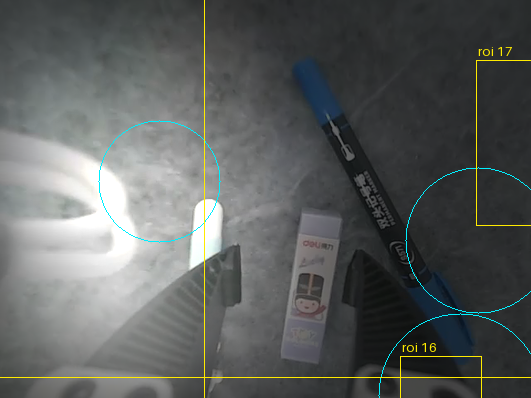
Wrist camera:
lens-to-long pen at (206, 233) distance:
0.151 metres.
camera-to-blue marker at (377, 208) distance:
0.146 metres.
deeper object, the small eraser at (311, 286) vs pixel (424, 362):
The small eraser at (311, 286).
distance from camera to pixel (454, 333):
0.149 metres.
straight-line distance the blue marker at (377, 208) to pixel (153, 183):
0.091 metres.
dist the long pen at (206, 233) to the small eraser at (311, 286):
0.047 metres.
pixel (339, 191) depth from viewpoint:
0.153 metres.
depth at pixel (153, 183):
0.153 metres.
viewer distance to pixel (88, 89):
0.151 metres.
